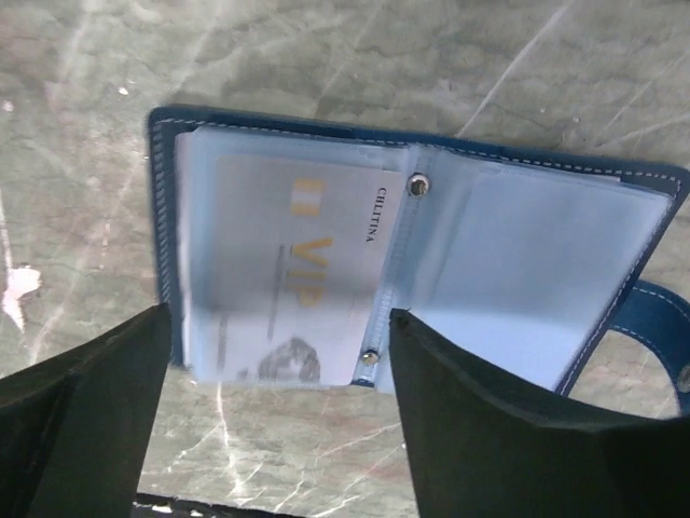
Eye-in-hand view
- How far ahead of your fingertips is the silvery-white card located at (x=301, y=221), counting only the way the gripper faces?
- 1.9 cm.
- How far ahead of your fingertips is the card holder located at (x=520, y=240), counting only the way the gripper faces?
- 1.4 cm.
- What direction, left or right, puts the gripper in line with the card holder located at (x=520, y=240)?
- Right.
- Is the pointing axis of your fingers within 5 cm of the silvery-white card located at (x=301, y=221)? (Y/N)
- Y.
